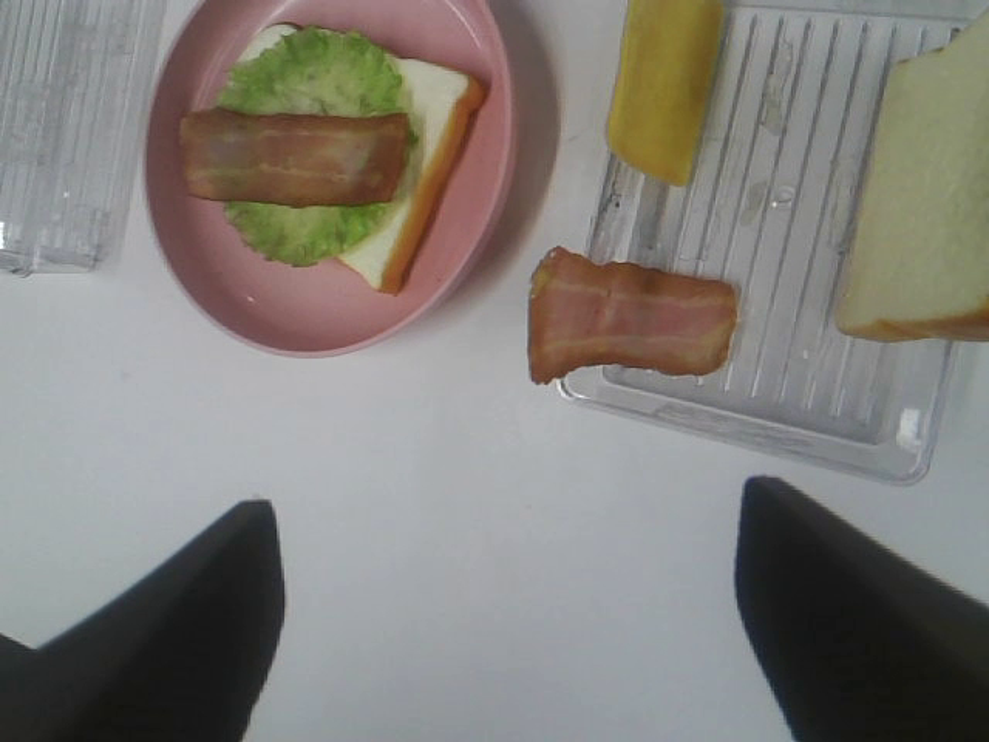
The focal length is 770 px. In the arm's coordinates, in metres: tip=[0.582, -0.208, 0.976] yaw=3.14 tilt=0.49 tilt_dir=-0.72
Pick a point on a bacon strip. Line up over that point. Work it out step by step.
Bacon strip: pixel (615, 313)
Spot straight below the gripper: (680, 390)
Gap right in the picture ≈ -0.024 m
Gap up in the picture ≈ 0.034 m
Picture right, in the arm's axes = (cos(yaw), sin(yaw)) = (cos(3.14), sin(3.14)) = (-1.000, 0.002)
Picture up, in the arm's axes = (-sin(yaw), cos(yaw)) = (-0.002, -1.000)
Move = gap right × picture right + gap up × picture up = -0.024 × (-1.000, 0.002) + 0.034 × (-0.002, -1.000) = (0.024, -0.034) m
Goal = tip + move = (0.582, -0.208) + (0.024, -0.034) = (0.606, -0.242) m
Length of the move = √(0.024² + (-0.034)²) = 0.042 m
Lined up before moving (within 0.02 m)? 0.042 ≥ 0.02, so no
